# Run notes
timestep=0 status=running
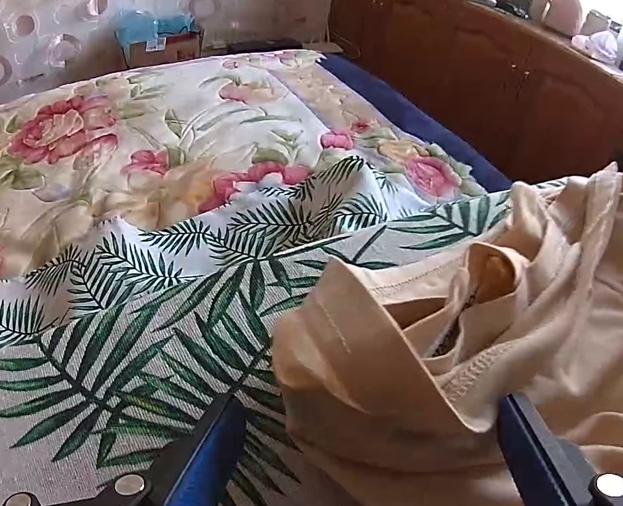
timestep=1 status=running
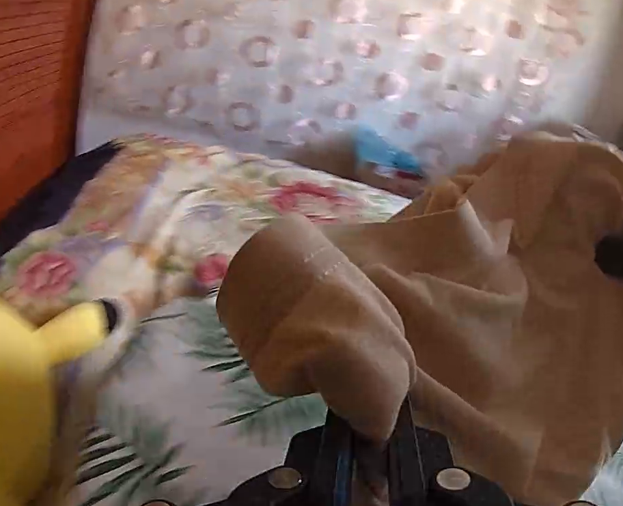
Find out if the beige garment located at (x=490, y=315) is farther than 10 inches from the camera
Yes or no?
No.
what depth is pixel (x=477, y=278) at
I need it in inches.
7 inches.
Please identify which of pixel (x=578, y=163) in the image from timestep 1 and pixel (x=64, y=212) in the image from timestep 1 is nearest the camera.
Pixel (x=578, y=163) in the image from timestep 1.
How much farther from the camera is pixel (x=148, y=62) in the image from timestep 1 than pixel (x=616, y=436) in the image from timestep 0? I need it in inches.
60 inches.
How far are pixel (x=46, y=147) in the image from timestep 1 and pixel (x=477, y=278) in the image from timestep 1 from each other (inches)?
39 inches.
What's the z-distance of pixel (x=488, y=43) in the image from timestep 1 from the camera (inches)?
64 inches.
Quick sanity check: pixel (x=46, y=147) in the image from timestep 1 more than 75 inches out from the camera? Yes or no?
No.
